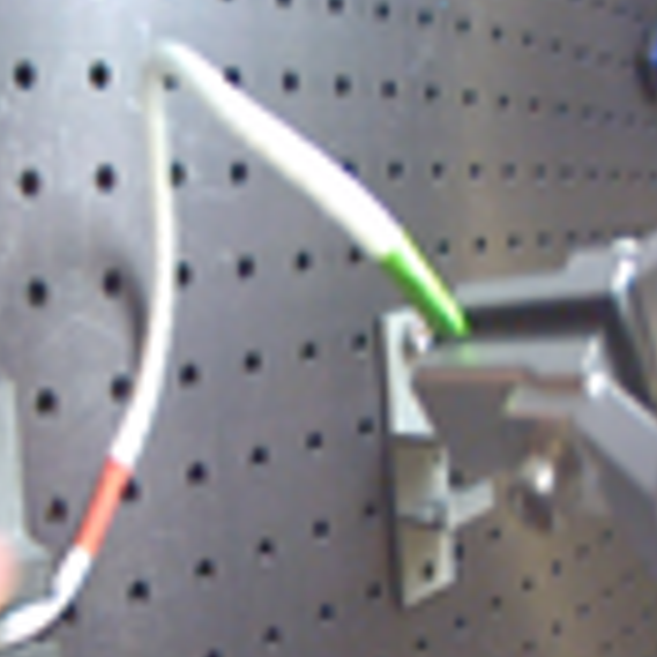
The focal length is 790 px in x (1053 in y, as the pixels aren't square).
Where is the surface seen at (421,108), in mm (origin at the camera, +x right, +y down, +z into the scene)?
(39, -69, 321)

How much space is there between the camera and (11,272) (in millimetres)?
212

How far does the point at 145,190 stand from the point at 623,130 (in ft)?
0.986

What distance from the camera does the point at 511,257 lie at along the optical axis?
0.358 metres

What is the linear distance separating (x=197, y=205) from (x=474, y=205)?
13.8 cm

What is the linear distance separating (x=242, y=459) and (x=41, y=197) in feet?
0.310

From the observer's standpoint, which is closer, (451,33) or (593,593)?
(451,33)

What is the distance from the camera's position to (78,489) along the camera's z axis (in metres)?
0.225

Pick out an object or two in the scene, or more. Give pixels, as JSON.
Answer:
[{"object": "green band", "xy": [421, 287]}]

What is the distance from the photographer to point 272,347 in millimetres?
271

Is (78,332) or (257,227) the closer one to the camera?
(78,332)

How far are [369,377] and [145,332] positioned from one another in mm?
95

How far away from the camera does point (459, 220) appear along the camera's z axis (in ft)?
1.097

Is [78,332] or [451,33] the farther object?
[451,33]

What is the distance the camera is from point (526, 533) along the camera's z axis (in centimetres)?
36.3

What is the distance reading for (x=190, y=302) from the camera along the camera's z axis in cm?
25.1

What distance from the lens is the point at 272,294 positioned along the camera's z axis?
10.69 inches

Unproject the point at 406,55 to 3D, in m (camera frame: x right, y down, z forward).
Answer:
(0.033, -0.084, 0.316)
